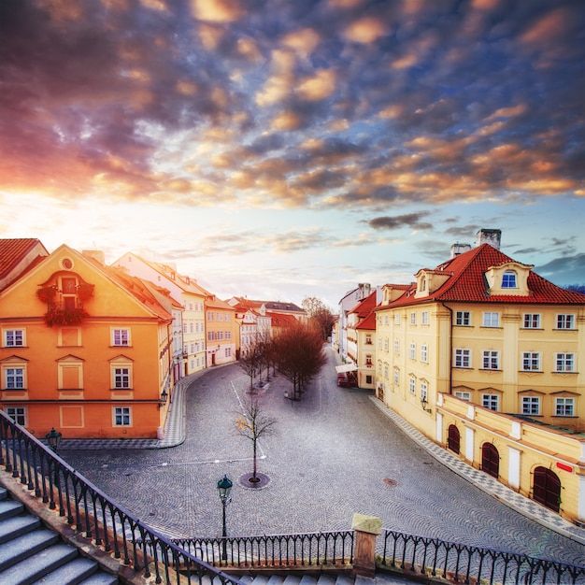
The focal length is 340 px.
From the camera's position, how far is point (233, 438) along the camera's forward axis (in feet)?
68.1

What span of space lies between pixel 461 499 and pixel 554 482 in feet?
11.9

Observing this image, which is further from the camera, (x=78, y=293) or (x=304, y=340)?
(x=304, y=340)

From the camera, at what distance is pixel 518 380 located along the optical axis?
66.4 feet

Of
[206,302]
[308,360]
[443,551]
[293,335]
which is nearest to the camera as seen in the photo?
[443,551]

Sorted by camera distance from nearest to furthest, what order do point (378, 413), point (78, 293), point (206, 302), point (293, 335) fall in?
point (78, 293) < point (378, 413) < point (293, 335) < point (206, 302)

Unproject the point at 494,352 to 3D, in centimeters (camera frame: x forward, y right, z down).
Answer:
(2039, 1212, 361)

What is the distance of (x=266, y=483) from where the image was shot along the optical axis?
49.9ft

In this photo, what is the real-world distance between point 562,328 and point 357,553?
19490 millimetres

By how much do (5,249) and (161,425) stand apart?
15384mm

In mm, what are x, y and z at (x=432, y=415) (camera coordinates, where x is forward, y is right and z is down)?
(21312, 8745, 7692)

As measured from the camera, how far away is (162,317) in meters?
23.0

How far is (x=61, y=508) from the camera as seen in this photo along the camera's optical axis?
5230mm

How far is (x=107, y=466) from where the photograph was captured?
16344 mm

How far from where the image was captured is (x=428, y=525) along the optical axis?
12336mm

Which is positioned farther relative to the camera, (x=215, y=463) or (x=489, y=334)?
(x=489, y=334)

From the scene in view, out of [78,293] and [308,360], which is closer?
[78,293]

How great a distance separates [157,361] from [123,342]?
224 cm

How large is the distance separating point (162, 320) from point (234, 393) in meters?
13.6

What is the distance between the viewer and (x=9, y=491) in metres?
5.46

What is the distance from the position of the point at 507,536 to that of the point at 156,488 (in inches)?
533

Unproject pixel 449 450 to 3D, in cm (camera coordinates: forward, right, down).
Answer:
(1962, 902, 913)

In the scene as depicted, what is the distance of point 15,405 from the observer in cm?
1959
